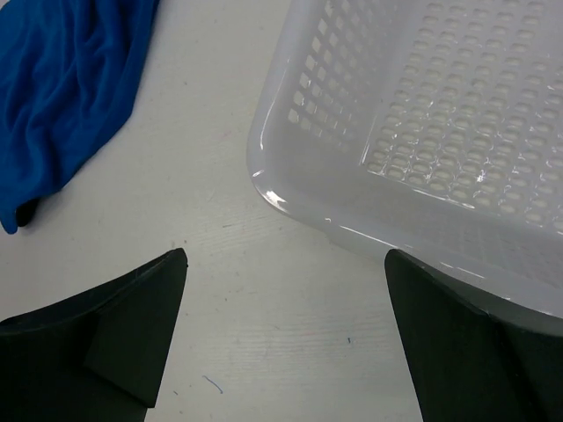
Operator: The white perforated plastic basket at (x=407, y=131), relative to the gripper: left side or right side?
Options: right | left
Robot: right
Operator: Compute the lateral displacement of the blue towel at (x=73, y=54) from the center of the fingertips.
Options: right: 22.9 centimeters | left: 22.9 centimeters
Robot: left: 22.9 centimeters
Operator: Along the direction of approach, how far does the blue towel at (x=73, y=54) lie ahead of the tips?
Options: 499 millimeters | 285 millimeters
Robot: 285 millimeters
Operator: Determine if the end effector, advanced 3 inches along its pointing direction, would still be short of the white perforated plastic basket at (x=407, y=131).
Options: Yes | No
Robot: Yes
